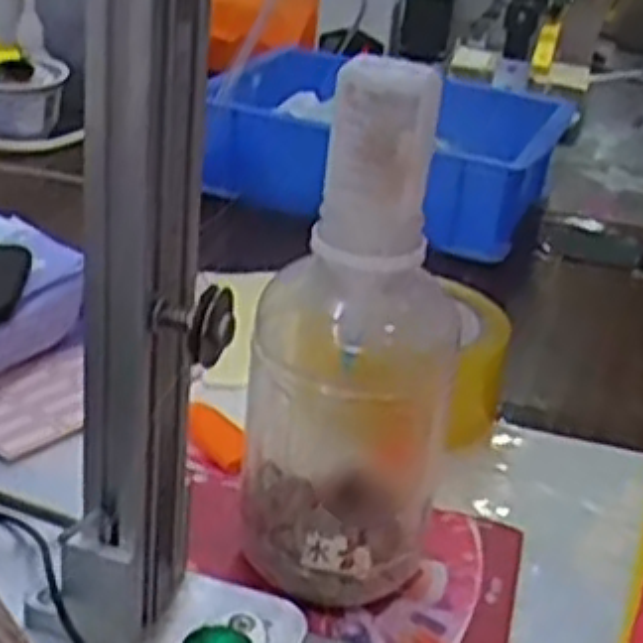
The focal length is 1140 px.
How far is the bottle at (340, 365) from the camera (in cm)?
42.0
